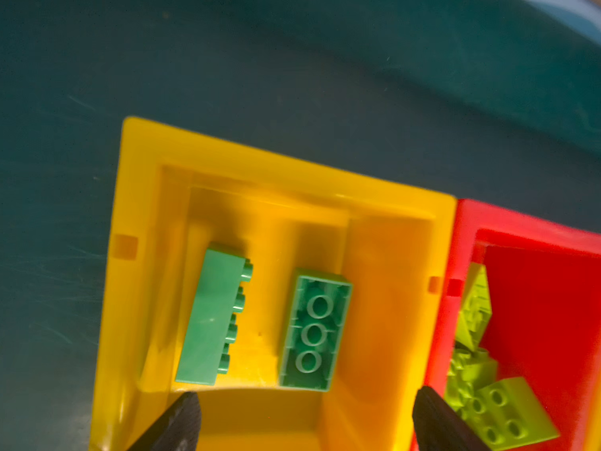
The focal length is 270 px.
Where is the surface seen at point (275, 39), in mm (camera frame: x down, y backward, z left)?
(-101, -161, 14)

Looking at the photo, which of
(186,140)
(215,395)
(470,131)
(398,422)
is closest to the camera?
(186,140)

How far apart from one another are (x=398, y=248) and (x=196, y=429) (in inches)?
4.03

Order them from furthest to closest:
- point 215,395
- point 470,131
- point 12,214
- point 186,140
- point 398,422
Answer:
point 470,131 → point 215,395 → point 12,214 → point 398,422 → point 186,140

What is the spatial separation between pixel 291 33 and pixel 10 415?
252mm

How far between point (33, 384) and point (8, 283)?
0.174 ft

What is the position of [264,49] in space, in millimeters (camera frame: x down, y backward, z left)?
(-94, -160, 21)

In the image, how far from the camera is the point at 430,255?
10.5 cm

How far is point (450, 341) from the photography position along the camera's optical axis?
0.110 m

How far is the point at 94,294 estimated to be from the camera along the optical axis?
147 mm

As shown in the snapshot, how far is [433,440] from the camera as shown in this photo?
7.5cm

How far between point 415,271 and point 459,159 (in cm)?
13.0

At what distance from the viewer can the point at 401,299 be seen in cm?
11.6

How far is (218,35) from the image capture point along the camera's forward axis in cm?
15.3

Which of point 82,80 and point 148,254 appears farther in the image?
point 82,80

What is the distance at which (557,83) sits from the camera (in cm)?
21.6

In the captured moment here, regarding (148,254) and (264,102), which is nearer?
(148,254)

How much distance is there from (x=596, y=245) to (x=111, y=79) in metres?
0.259

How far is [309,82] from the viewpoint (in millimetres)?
167

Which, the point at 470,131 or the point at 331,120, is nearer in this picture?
the point at 331,120

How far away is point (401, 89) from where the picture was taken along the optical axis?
18.3cm

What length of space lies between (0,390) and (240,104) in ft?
0.633

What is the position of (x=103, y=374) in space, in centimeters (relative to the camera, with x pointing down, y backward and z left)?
(4.2, -8.0, 6.0)
